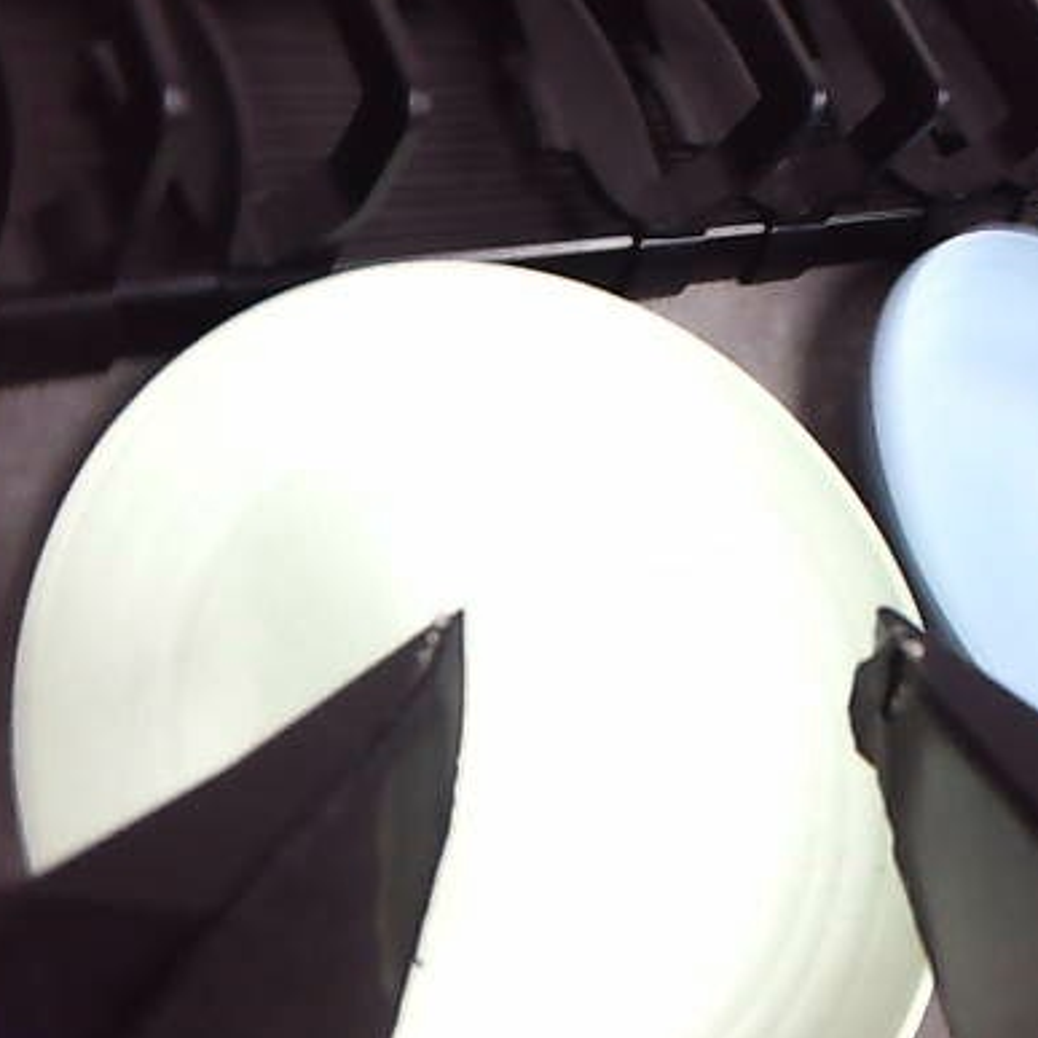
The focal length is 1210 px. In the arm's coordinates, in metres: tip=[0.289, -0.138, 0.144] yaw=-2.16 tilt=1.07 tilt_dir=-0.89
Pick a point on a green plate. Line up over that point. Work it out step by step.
Green plate: at (465, 540)
Going straight down, the gripper lands at: (339, 924)
Offset right in the picture ≈ 0.015 m
Offset up in the picture ≈ 0.084 m
Picture right, in the arm's axes = (cos(yaw), sin(yaw)) = (cos(-2.16), sin(-2.16)) = (-0.556, -0.831)
Picture up, in the arm's axes = (-sin(yaw), cos(yaw)) = (0.831, -0.556)
Move = offset right × picture right + offset up × picture up = 0.015 × (-0.556, -0.831) + 0.084 × (0.831, -0.556) = (0.061, -0.059) m
New position = tip + move = (0.289, -0.138) + (0.061, -0.059) = (0.350, -0.197) m
Length of the move = √(0.061² + (-0.059)²) = 0.085 m
Lined up to begin with (within 0.02 m)? 0.085 ≥ 0.02, so no
